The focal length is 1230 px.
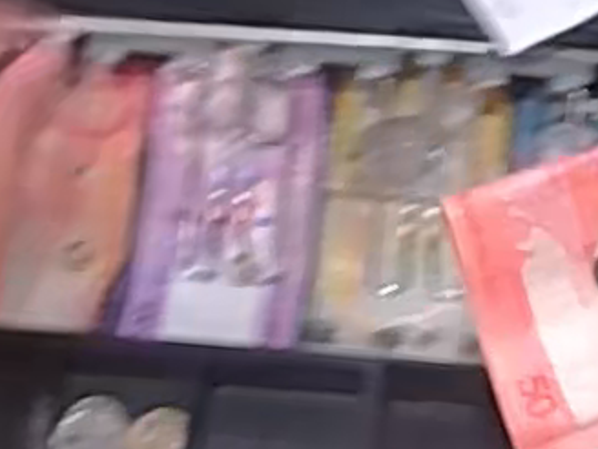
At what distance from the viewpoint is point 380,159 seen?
0.498m

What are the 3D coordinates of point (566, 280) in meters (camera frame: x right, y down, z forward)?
(0.070, 0.014, 0.319)

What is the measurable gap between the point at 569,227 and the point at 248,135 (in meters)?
0.205

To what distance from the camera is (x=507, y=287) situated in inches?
12.37

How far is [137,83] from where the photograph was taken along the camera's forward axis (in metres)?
0.518

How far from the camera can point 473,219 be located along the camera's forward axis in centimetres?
30.5

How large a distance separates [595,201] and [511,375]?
50 millimetres

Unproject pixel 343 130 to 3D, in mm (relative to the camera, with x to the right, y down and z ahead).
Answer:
(19, -39, 510)

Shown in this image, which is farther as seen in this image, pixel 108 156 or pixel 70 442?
pixel 108 156

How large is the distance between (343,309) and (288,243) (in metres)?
0.034

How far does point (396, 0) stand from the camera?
0.498m

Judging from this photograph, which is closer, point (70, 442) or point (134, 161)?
point (70, 442)

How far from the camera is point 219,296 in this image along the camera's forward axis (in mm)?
487

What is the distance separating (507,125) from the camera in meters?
0.503

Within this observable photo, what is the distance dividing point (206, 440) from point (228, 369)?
0.027m

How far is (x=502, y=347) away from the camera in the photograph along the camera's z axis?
1.042ft

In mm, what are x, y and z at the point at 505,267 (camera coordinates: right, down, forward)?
(53, 11, 312)

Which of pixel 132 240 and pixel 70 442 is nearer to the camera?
pixel 70 442

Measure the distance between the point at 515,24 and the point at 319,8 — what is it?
0.087 m

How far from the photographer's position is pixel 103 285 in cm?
49.4

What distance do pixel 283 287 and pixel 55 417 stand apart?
0.101 meters
